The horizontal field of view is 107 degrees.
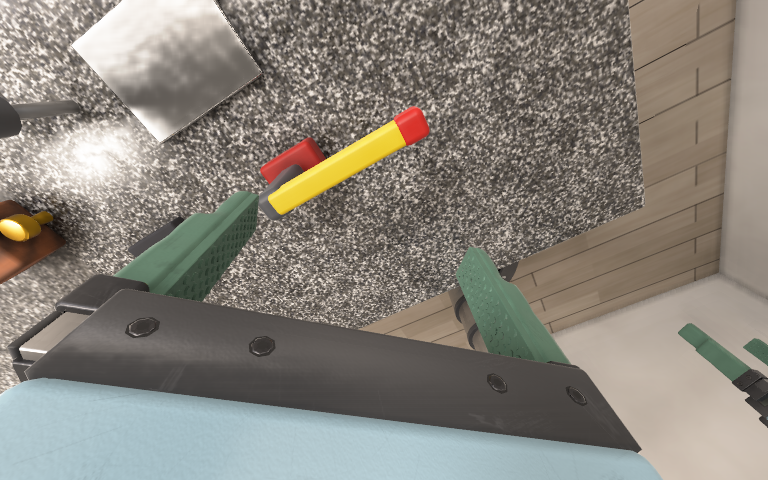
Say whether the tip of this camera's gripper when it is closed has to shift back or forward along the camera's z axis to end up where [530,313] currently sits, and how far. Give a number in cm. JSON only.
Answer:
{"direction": "back", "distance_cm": 3.6}

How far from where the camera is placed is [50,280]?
62.7cm

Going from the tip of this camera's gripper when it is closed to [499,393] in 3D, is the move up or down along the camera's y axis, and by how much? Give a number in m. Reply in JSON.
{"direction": "down", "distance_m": 0.034}

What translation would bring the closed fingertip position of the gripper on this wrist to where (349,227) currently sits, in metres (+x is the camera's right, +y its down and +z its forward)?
(-0.062, -0.025, 0.440)

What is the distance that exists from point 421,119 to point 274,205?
208 mm

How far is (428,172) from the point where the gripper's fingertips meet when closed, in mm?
420

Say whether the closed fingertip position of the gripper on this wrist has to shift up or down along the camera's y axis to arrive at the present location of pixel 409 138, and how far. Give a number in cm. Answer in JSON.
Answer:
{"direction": "up", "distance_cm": 11.6}

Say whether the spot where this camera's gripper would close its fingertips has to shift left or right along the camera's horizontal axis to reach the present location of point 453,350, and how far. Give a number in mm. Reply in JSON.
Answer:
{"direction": "right", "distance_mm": 26}

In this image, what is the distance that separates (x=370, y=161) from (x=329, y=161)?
0.161ft

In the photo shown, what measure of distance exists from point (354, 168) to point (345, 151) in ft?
0.07

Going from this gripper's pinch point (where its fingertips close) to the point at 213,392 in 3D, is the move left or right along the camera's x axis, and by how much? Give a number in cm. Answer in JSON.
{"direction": "left", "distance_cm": 1.8}

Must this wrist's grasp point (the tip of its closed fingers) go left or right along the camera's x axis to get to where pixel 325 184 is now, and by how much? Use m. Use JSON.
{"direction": "left", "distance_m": 0.063}

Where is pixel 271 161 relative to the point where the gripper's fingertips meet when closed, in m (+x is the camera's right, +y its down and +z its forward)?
(-0.177, -0.129, 0.325)

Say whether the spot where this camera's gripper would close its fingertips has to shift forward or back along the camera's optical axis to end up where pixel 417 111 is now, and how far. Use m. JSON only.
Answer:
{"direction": "forward", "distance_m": 0.168}

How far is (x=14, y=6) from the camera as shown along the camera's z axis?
1.320ft

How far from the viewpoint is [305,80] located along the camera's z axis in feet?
1.51

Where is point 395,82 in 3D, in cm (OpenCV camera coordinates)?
(1.9, -25.5, 46.6)

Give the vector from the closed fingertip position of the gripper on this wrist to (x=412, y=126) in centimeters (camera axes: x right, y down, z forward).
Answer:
(4.2, -12.7, 17.4)

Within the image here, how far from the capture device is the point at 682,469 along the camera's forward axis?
1267 mm

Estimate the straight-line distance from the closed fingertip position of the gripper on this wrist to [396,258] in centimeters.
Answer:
48.5
